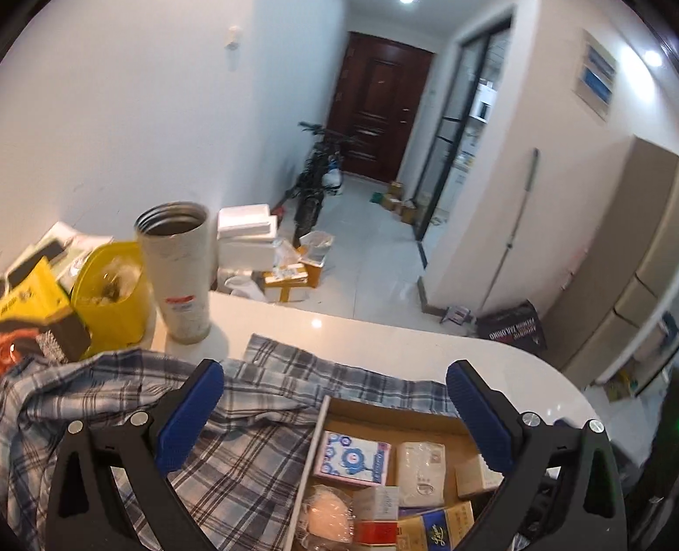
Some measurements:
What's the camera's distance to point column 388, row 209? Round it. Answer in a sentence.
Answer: The depth is 301 centimeters.
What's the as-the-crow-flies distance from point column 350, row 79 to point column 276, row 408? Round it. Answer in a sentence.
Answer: My estimate is 397 centimeters.
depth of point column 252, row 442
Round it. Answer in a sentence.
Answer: I'd estimate 23 centimeters.
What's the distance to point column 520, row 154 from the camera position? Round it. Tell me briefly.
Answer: About 102 centimeters from the camera.
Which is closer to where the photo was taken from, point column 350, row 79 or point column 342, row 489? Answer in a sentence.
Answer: Point column 342, row 489 is closest.
